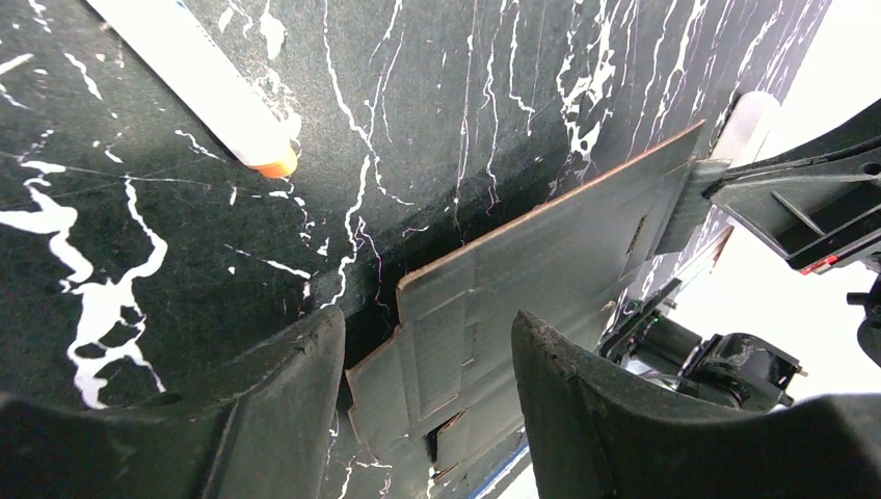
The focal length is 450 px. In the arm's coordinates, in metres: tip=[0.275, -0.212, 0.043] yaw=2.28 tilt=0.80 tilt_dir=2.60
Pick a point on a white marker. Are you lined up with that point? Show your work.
White marker: at (179, 51)
Where the gripper would land, going straight down: (407, 294)
Gap right in the picture ≈ -0.045 m
Gap up in the picture ≈ 0.084 m
Picture right, in the arm's axes = (cos(yaw), sin(yaw)) = (cos(2.28), sin(2.28)) = (-0.651, 0.759)
Picture up, in the arm's axes = (-sin(yaw), cos(yaw)) = (-0.759, -0.651)
Move = gap right × picture right + gap up × picture up = -0.045 × (-0.651, 0.759) + 0.084 × (-0.759, -0.651) = (-0.034, -0.089) m
Target = tip + move = (0.275, -0.212) + (-0.034, -0.089) = (0.241, -0.301) m
Length of the move = √((-0.034)² + (-0.089)²) = 0.095 m
Lined up (within 0.02 m)? 0.095 ≥ 0.02, so no
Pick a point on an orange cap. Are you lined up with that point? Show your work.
Orange cap: at (279, 168)
Where the gripper would land, going straight down: (407, 294)
Gap right in the picture ≈ -0.031 m
Gap up in the picture ≈ 0.054 m
Picture right, in the arm's axes = (cos(yaw), sin(yaw)) = (cos(2.28), sin(2.28)) = (-0.651, 0.759)
Picture up, in the arm's axes = (-sin(yaw), cos(yaw)) = (-0.759, -0.651)
Move = gap right × picture right + gap up × picture up = -0.031 × (-0.651, 0.759) + 0.054 × (-0.759, -0.651) = (-0.021, -0.059) m
Target = tip + move = (0.275, -0.212) + (-0.021, -0.059) = (0.254, -0.271) m
Length of the move = √((-0.021)² + (-0.059)²) = 0.063 m
Lined up (within 0.02 m)? 0.063 ≥ 0.02, so no
